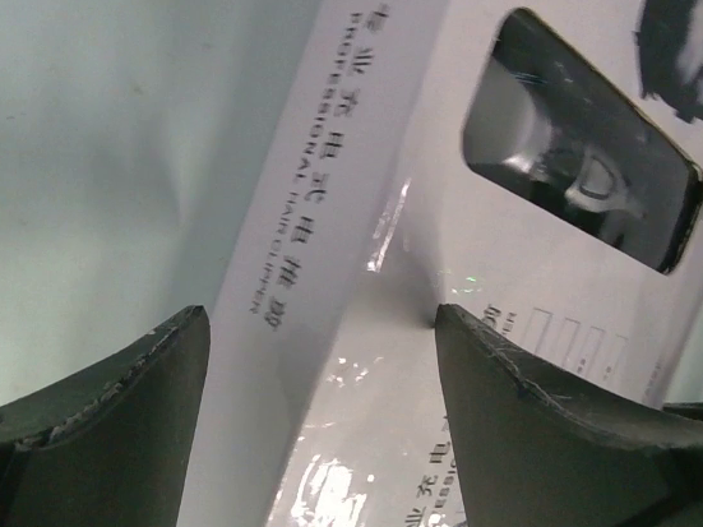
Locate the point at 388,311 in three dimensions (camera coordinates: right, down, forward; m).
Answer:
(0.009, 0.012, 0.138)

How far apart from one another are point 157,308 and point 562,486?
0.13m

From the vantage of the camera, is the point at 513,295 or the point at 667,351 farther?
the point at 667,351

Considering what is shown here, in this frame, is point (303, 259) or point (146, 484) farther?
point (303, 259)

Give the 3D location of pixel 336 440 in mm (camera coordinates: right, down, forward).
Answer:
(-4, 44, 137)

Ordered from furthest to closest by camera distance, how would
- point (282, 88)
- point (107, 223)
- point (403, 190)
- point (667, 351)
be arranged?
point (667, 351) → point (282, 88) → point (107, 223) → point (403, 190)

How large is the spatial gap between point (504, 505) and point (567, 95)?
12.5 cm

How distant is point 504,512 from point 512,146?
0.10m

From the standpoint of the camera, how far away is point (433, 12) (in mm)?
130

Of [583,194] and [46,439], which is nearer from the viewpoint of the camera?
[46,439]

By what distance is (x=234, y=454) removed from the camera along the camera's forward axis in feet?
0.47

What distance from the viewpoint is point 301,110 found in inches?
6.37

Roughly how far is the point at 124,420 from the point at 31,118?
0.09m

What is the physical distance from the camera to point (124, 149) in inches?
5.92

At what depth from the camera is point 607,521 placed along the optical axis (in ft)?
0.20

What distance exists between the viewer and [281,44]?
0.17 meters

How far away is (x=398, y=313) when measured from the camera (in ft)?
0.46

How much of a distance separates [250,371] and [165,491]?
0.04 meters

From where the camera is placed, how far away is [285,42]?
0.17 meters

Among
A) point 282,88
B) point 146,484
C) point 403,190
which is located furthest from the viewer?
point 282,88

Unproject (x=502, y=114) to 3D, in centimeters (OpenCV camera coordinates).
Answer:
(4.1, -4.1, 15.1)

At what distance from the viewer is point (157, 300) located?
0.550 feet

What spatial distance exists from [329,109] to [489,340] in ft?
0.25
